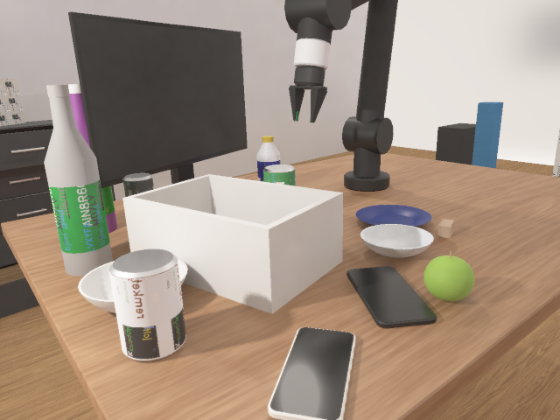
Say the depth of the plate at (393, 215). Use centimeters. -> 93.8
Quick one: depth of the point at (67, 254) (centimeters)? -> 69.9
camera to the phone at (389, 297) distance pls
Use centimeters. -> 58.7
Along the viewing direction, how far away is the can at (148, 304) (centimeters)? -> 46.0
How much more distant from the viewpoint is the bowl at (396, 240) than the point at (337, 402) (centimeters)? -> 39.0
distance from the phone at (389, 297) to the can at (148, 304) (centimeters)? -> 31.8
Find the difference in distance from the camera, the point at (234, 118) versus the point at (177, 249). Use centimeters. -> 52.2
Identify the one closer to the camera: the point at (76, 410) or the point at (374, 155). -> point at (374, 155)
